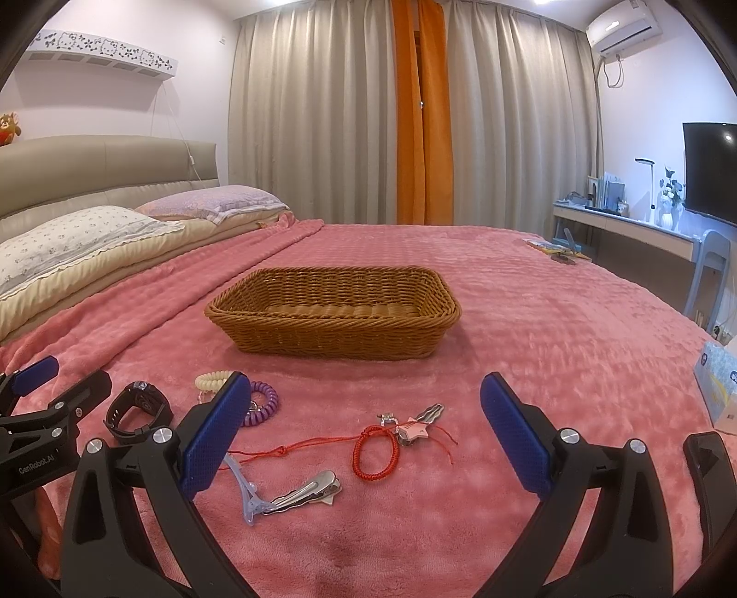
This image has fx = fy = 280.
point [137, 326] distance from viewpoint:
0.332 meters
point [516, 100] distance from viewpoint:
1.537 meters
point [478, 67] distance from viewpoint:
1.523 meters
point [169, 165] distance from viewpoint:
1.123 meters
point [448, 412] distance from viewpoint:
0.222 meters
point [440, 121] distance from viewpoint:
1.717 meters
